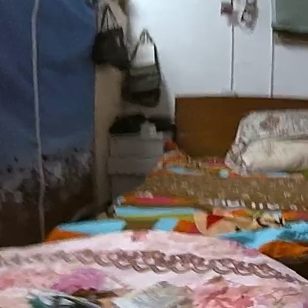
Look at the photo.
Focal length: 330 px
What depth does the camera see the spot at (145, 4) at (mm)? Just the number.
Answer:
2803
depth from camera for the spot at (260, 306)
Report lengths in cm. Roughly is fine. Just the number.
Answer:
28
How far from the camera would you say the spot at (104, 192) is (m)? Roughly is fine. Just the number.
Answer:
2.34
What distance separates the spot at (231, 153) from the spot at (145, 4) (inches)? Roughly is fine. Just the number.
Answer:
62
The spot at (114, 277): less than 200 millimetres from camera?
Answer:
No.
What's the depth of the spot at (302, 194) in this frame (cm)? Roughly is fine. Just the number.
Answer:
137
